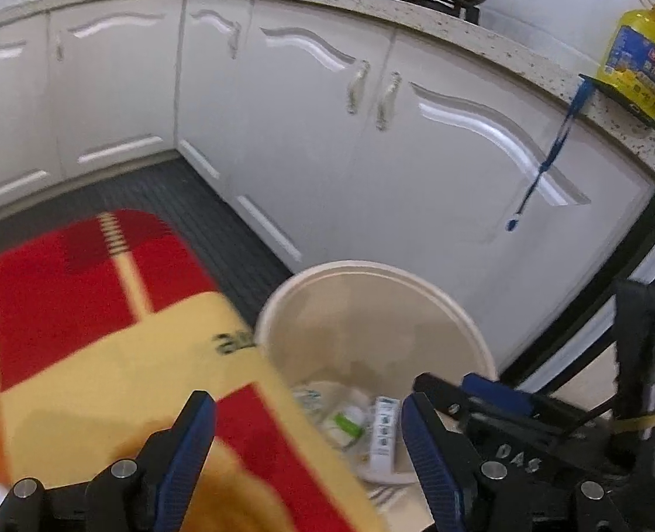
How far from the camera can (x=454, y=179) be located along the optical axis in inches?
20.40

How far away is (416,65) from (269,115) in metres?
0.424

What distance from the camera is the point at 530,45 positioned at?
74.7 cm

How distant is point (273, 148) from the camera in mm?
840

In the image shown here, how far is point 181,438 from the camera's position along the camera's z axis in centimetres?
8.1

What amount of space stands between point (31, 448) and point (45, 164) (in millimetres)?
1250

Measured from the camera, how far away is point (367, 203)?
67.7 cm

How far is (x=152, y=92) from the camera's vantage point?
109.1cm

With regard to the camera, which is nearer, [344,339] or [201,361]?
[201,361]

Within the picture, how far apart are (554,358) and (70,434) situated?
0.537 m

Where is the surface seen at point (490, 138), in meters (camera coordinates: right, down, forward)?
(0.229, -0.186, 0.450)

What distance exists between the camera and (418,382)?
20.9cm

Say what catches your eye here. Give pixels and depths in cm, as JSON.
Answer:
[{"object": "speckled table", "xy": [547, 71], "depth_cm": 33.0}]

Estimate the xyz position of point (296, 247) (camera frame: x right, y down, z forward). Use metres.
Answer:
(-0.079, -0.049, 0.910)

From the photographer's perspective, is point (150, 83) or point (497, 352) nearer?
point (497, 352)

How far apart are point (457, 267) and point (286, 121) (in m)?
0.491

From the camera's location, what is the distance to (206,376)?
0.217 metres

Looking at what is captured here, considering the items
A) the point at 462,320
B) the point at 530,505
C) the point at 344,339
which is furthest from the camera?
the point at 344,339
